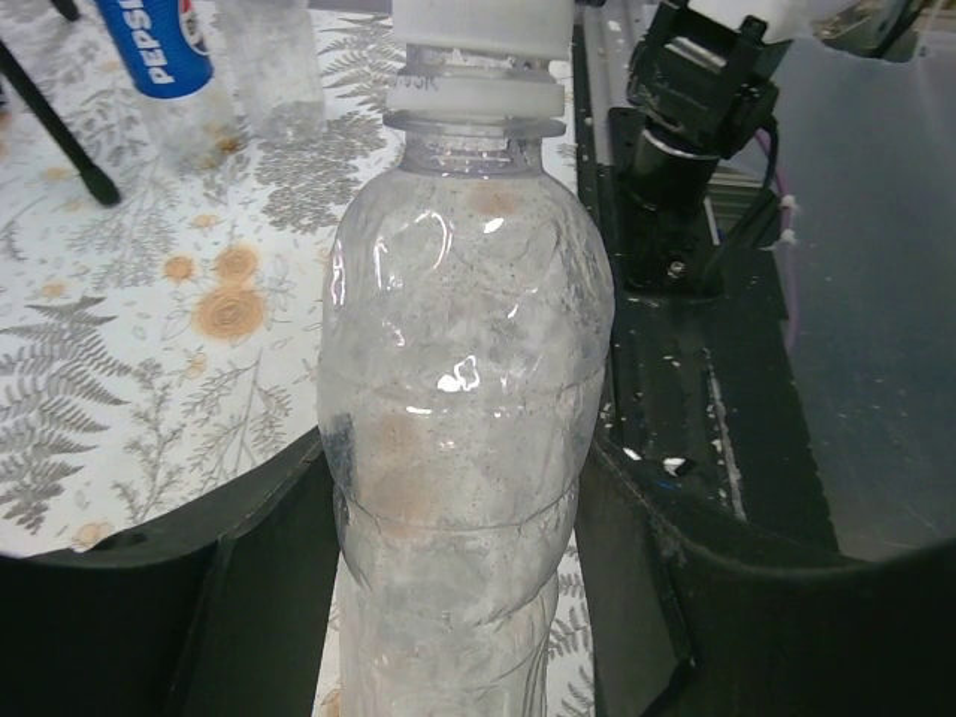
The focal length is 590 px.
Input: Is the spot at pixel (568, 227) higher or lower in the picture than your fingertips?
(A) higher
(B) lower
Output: A
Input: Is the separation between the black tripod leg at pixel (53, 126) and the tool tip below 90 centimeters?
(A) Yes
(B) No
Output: A
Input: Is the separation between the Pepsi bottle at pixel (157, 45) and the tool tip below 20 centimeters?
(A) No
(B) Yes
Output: A
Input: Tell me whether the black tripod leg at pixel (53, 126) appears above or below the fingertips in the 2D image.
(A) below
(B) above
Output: B
